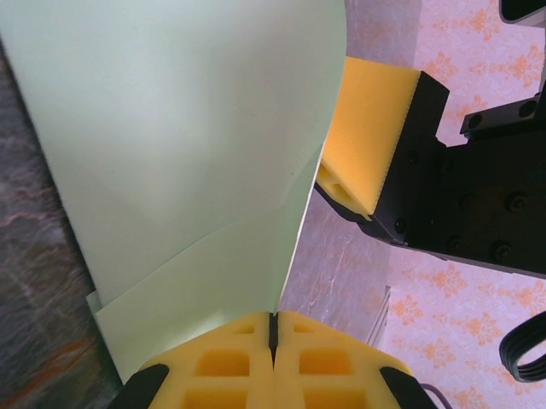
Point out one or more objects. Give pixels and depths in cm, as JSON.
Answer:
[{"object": "paper", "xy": [188, 153], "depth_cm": 8.5}]

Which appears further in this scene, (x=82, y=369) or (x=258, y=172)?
(x=258, y=172)

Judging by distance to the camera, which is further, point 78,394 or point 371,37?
point 371,37

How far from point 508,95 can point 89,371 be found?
2.087ft

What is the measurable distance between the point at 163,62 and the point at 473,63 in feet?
1.986

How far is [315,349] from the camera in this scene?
70 millimetres

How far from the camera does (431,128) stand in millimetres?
126

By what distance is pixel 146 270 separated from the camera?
0.270 feet

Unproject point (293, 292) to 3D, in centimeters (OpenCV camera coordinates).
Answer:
(1.3, 4.8, 18.2)

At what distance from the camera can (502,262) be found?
0.093 metres

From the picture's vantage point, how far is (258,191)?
97 millimetres

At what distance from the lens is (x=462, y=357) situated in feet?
1.939

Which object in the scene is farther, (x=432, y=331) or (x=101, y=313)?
(x=432, y=331)

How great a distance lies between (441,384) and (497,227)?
0.660 m

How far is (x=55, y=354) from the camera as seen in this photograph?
67 millimetres

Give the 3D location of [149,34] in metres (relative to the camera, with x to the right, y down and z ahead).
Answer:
(-0.026, -0.037, 0.072)

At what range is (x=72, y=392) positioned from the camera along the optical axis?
0.236ft

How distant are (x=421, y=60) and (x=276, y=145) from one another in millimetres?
580
